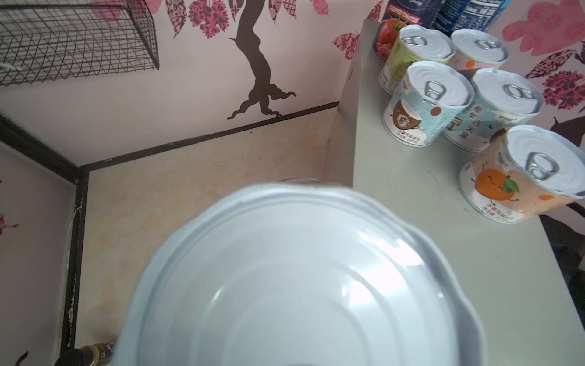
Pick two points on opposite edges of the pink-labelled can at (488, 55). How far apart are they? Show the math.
Actual size ≈ 7.0 cm
Edges: (456, 52), (508, 58)
Apparent size = √((508 - 456)² + (58 - 52)²) = 52 px
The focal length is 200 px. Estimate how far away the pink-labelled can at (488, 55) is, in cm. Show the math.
Distance from the camera = focal length · actual size / apparent size = 200 · 7.0 / 52 = 26.9 cm
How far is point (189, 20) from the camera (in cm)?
45.5
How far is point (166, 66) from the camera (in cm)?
50.4
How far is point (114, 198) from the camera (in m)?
0.553
